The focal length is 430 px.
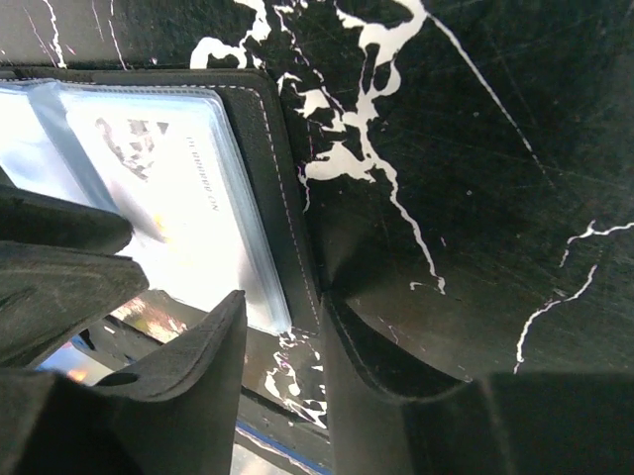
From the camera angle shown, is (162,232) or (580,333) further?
(162,232)

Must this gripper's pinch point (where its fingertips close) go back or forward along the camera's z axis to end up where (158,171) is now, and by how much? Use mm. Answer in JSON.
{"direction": "back", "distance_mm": 21}

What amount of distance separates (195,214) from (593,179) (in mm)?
103

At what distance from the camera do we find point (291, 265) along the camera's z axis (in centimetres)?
13.9

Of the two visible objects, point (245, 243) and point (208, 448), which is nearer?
point (208, 448)

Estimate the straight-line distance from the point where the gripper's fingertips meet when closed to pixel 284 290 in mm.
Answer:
8

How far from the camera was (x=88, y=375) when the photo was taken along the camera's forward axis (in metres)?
0.471

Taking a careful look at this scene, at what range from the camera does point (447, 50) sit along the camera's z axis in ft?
0.257

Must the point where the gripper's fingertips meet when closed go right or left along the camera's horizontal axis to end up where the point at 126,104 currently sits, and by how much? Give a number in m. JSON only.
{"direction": "left", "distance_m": 0.034}

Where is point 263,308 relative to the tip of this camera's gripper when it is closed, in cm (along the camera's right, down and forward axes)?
(-0.2, 0.7, 0.9)

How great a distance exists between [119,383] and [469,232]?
81 mm

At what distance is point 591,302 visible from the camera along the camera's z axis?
0.102m

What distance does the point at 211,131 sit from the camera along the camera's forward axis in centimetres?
10.6

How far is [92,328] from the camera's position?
0.359 metres

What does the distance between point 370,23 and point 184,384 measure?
7.2 cm

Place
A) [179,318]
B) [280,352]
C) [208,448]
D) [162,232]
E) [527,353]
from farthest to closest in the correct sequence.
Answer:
[179,318] > [280,352] > [162,232] > [527,353] > [208,448]

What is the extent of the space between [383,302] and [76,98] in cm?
11.2

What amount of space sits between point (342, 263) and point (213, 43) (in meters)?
0.072

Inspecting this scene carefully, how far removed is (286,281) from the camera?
0.486ft

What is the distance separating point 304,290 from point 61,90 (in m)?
0.100

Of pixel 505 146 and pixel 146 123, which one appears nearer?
pixel 505 146

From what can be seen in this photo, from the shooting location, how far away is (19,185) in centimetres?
17.5

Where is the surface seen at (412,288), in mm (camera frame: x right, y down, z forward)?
(28, 15, 127)

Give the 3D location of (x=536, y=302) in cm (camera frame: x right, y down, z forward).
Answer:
(5.4, 1.6, 11.0)

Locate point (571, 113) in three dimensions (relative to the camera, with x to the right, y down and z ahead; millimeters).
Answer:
(44, -21, 77)

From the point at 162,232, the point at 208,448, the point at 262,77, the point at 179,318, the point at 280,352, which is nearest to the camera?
the point at 208,448

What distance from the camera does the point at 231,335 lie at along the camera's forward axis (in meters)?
0.104
